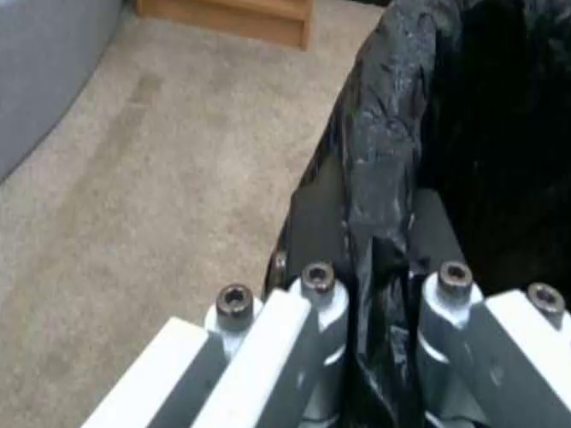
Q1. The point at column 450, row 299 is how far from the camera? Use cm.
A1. 9

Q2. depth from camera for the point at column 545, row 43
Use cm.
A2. 17

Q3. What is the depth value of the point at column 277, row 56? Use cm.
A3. 94

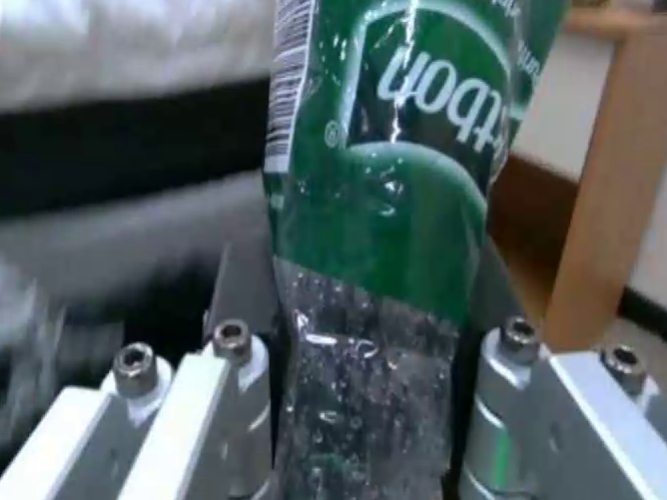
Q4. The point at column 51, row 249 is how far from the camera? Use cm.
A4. 65

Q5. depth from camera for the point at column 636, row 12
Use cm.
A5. 75

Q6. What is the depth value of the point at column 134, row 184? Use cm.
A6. 72

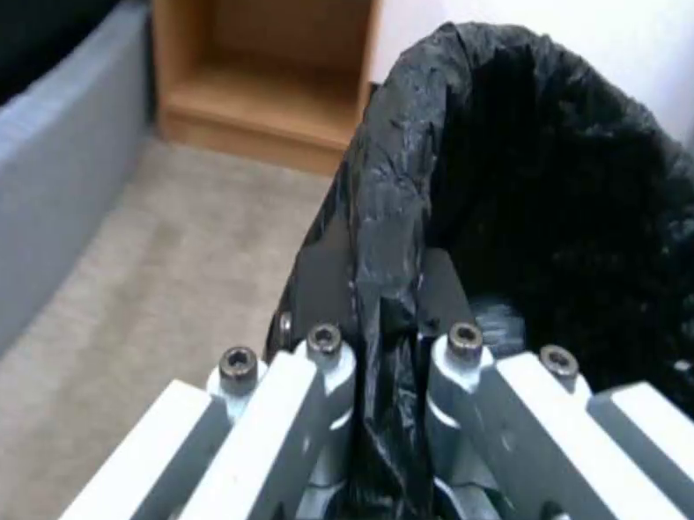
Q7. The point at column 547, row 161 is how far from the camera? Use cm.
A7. 20

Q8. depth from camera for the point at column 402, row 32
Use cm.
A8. 103

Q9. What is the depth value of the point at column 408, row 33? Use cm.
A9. 103

